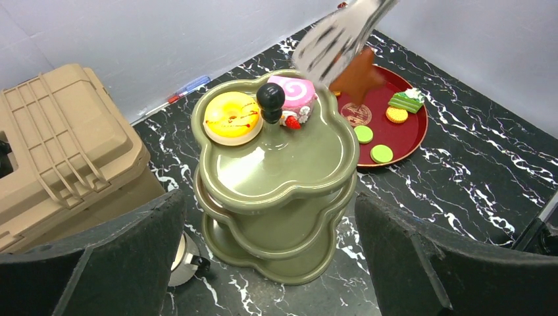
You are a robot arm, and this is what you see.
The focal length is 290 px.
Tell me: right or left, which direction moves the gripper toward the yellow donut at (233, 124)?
left
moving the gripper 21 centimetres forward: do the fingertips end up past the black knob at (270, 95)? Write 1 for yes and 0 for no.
1
